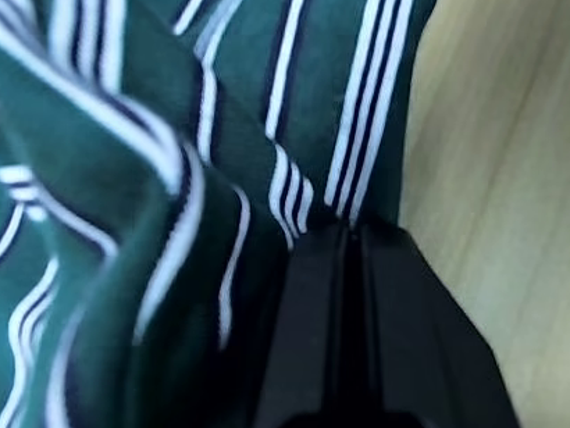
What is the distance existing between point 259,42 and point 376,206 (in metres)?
0.049

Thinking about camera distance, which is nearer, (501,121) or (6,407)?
(501,121)

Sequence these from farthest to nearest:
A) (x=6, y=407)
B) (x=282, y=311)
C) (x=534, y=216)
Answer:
(x=6, y=407) > (x=534, y=216) > (x=282, y=311)

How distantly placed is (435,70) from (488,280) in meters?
0.052

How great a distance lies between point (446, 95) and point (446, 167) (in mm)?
18

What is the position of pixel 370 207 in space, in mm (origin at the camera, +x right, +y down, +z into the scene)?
(20, -1, 96)

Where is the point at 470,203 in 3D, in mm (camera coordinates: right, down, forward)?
(43, -2, 95)

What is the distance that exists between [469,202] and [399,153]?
20mm

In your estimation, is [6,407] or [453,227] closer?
[453,227]

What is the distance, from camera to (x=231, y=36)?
0.352 feet

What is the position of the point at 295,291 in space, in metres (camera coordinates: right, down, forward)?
(0.002, 0.012, 0.063)

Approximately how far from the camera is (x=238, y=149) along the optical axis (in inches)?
3.15

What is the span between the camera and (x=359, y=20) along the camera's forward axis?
0.100 meters

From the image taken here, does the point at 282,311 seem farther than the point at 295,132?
No

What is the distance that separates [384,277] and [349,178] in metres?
0.034

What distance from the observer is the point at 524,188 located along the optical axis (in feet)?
0.304

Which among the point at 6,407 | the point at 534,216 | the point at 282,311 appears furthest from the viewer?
the point at 6,407

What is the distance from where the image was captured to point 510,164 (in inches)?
3.72

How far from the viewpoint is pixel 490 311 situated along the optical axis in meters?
0.089

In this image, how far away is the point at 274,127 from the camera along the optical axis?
0.098m

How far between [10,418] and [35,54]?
0.116 metres

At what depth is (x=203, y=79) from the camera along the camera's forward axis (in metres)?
0.080

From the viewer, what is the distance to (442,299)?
0.065 m
